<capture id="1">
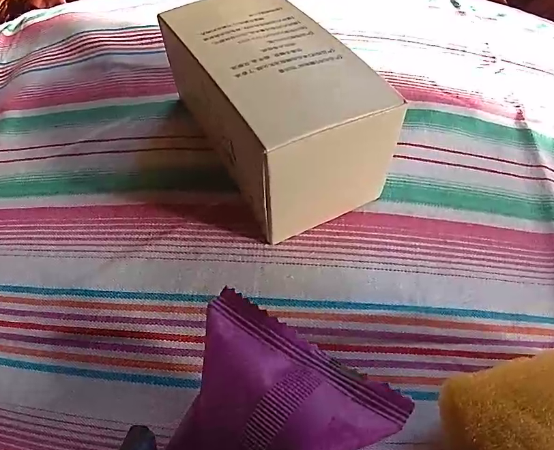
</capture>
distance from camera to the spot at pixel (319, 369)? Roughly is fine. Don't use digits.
nine centimetres
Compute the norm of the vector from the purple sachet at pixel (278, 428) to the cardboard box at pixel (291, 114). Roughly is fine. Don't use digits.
eight centimetres
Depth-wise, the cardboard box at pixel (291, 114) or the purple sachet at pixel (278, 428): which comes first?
the purple sachet
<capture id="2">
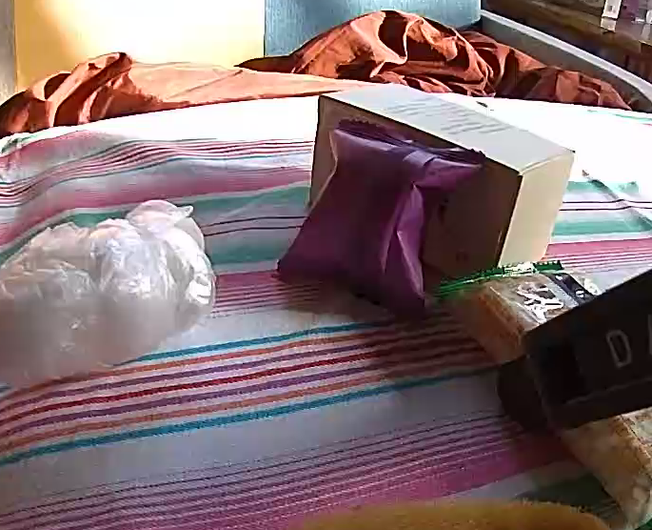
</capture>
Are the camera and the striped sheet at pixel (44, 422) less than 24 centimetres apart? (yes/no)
yes
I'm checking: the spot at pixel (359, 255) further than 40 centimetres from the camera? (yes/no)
no
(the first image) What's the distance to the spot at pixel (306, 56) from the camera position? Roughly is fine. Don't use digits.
fourteen centimetres
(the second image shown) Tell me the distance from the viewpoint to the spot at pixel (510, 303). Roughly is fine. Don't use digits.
seventeen centimetres
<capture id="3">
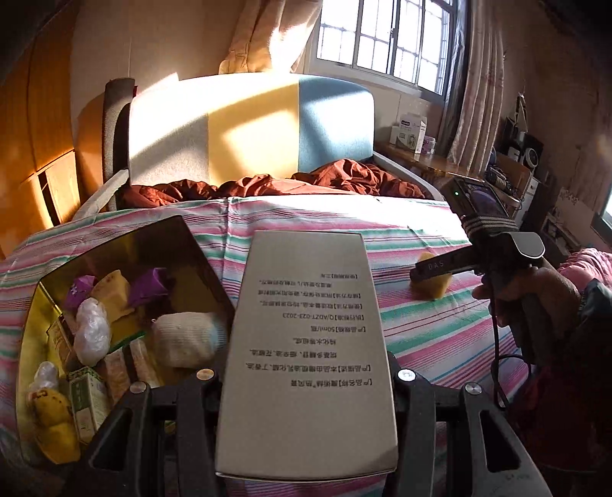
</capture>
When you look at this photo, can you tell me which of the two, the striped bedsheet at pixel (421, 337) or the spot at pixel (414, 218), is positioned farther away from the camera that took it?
the spot at pixel (414, 218)
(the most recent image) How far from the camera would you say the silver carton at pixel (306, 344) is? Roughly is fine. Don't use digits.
eight centimetres
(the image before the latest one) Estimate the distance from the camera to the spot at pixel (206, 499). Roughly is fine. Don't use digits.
thirteen centimetres
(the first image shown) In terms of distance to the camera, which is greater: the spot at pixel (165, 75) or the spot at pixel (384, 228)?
the spot at pixel (165, 75)
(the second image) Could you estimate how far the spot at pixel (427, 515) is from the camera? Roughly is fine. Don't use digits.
ten centimetres
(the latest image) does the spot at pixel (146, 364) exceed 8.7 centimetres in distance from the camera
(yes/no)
yes
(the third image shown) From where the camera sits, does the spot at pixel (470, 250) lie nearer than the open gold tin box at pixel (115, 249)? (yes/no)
yes
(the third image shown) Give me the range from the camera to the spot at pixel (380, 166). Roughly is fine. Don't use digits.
ninety-eight centimetres
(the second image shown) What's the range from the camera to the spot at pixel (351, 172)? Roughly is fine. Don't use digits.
nineteen centimetres
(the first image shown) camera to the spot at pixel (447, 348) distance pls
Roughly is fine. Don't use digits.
thirteen centimetres
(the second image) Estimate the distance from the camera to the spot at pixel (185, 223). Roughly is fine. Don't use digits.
eighteen centimetres
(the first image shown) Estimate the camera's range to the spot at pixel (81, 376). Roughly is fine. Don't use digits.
thirteen centimetres
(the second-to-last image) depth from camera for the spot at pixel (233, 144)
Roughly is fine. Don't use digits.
thirty-two centimetres
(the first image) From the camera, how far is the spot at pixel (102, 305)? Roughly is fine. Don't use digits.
fourteen centimetres
